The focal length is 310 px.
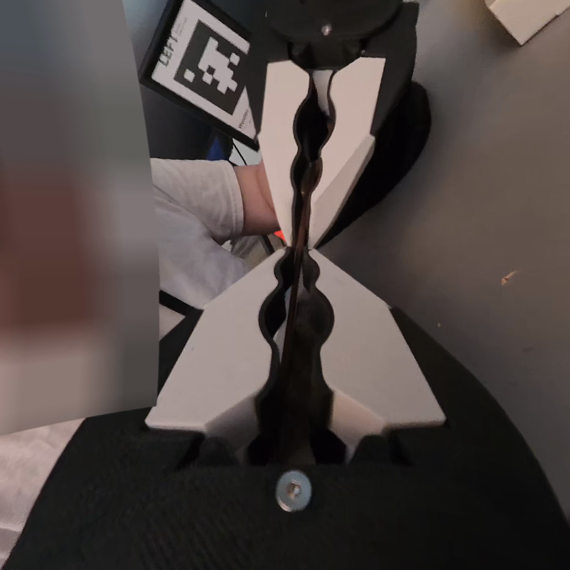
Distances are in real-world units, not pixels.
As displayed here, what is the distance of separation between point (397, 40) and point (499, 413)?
17.1 centimetres

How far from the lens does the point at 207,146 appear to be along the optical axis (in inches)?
68.59

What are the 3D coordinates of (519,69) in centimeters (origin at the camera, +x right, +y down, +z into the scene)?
(14.2, -13.1, 17.6)

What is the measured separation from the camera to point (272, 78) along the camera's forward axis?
16.4 cm

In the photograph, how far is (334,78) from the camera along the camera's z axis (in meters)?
0.154

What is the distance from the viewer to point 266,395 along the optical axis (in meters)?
0.072

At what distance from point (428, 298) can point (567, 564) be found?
14.1 centimetres

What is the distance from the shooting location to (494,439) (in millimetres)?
60

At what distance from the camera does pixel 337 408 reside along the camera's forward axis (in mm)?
70

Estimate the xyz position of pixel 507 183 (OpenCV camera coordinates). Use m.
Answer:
(0.118, -0.054, 0.156)

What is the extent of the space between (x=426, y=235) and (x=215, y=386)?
173mm

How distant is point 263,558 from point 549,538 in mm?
44

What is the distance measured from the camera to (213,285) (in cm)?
36.7

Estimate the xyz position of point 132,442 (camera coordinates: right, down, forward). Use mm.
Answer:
(-30, 31, 64)

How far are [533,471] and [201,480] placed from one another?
0.195ft

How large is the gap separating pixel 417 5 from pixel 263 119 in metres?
0.095

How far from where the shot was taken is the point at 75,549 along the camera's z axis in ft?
0.154

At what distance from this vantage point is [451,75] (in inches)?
9.30
